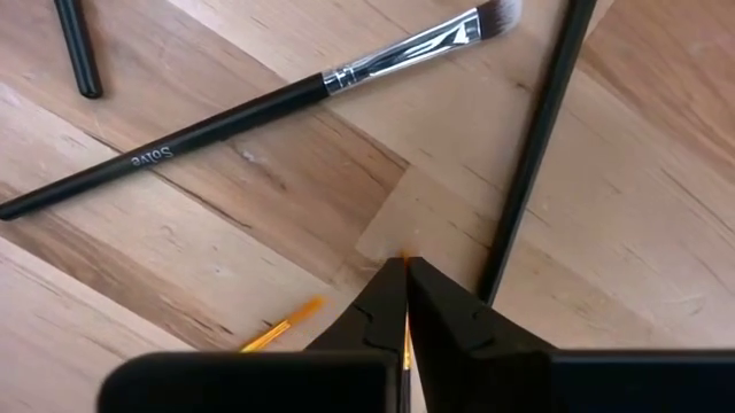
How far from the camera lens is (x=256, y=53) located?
0.090 m

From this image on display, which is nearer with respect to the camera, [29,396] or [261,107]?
[261,107]

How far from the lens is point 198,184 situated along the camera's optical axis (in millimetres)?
99

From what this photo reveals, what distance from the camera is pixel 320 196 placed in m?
0.099

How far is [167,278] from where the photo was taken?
0.351ft

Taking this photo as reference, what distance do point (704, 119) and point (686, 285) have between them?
0.147ft

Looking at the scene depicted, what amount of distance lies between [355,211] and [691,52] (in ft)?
0.292

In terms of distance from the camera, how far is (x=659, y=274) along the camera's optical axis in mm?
102

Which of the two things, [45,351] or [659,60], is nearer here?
[659,60]

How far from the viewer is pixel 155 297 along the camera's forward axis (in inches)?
4.28

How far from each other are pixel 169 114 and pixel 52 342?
0.273 ft

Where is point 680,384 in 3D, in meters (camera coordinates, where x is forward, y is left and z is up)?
(0.036, -0.030, -0.017)

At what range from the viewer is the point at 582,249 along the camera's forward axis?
0.101 metres

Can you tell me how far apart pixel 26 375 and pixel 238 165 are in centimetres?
10.1

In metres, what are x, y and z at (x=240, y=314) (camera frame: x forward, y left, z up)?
(0.109, 0.040, -0.032)

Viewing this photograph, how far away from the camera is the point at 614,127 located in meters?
0.092

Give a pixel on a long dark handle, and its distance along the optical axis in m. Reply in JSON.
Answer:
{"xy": [534, 150], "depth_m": 0.093}

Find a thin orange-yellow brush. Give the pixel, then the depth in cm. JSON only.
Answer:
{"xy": [281, 325], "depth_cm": 10.9}
